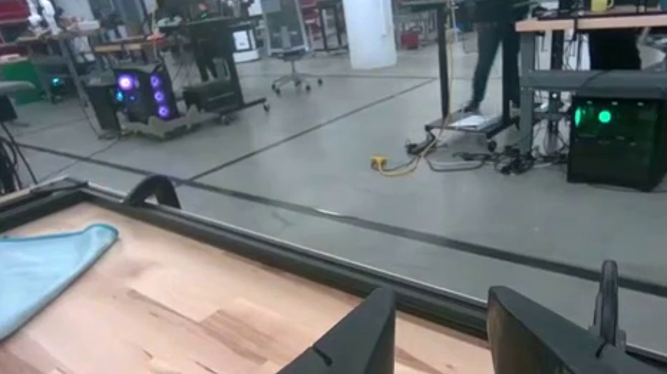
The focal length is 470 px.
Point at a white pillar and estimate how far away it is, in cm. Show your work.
Pixel: (363, 12)
Edges: (346, 16), (390, 12)
Size in pixels = sqrt((390 - 346)**2 + (16 - 12)**2) = 44 px
Physical size ~ 52.1 cm
Distance = focal length * physical size / size in pixels = 470 * 52.1 / 44 = 556.5 cm
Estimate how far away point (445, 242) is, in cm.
215.1
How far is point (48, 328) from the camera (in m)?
0.415
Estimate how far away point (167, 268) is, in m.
0.495
